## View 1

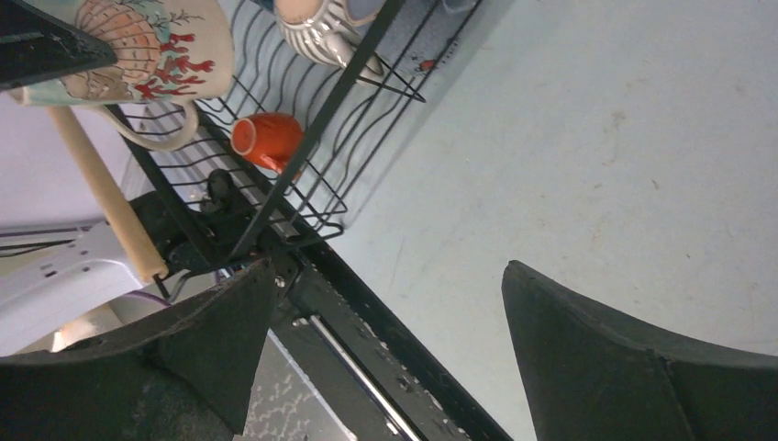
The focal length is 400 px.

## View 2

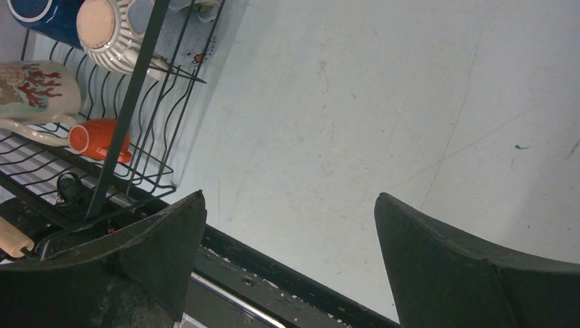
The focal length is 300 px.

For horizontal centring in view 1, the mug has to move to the right.
